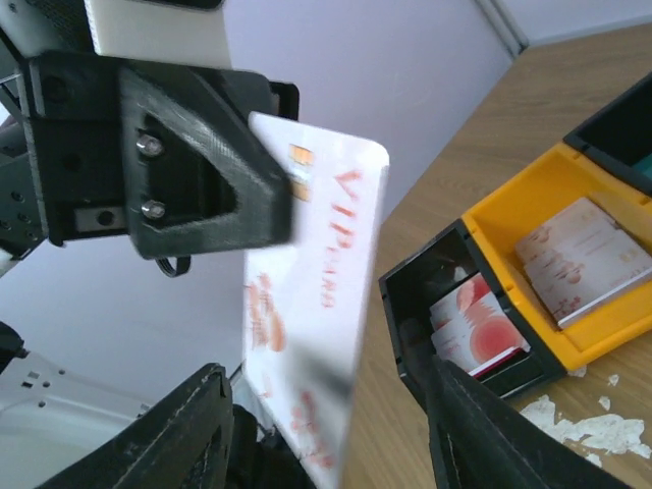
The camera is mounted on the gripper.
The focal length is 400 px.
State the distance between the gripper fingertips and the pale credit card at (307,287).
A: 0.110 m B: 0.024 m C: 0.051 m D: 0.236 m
B: 0.024 m

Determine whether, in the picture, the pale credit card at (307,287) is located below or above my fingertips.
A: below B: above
B: above

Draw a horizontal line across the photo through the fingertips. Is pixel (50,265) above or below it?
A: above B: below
A: above

